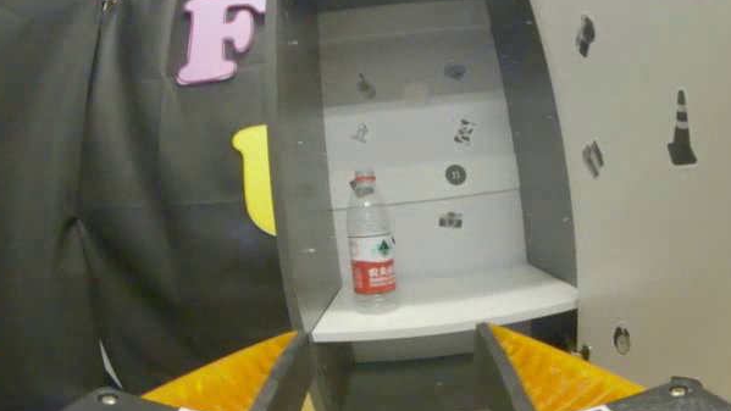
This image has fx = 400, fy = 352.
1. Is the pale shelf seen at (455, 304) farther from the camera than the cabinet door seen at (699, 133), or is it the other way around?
The pale shelf
